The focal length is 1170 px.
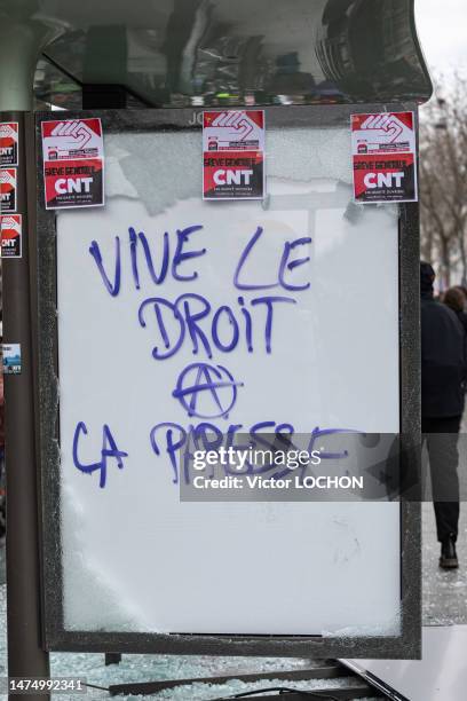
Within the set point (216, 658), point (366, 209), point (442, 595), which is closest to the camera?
point (366, 209)

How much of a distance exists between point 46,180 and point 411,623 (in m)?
1.85

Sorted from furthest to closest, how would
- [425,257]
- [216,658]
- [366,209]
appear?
[425,257], [216,658], [366,209]

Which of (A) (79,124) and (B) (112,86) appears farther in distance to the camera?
(B) (112,86)

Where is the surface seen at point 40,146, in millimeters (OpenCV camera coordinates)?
(-628, -666, 3797)

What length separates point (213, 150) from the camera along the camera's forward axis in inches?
146

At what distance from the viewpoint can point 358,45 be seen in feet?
15.4

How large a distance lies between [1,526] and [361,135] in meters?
4.78

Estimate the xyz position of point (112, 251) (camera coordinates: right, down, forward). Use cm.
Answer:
(-40, -32, 382)

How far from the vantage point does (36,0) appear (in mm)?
3693

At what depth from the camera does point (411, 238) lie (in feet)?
12.1

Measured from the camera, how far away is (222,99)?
621 centimetres

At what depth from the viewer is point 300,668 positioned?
4836 millimetres

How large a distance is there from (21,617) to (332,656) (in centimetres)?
104

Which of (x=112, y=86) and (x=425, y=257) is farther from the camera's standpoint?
(x=425, y=257)

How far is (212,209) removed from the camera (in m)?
3.76

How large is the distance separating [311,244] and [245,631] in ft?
4.20

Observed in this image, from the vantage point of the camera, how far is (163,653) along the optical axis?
12.5 feet

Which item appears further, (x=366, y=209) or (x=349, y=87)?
(x=349, y=87)

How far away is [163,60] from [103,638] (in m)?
2.40

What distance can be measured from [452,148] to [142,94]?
92.4ft

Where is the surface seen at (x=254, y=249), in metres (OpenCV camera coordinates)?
(0.07, -0.33, 3.76)

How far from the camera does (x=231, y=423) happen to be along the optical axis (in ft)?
12.4
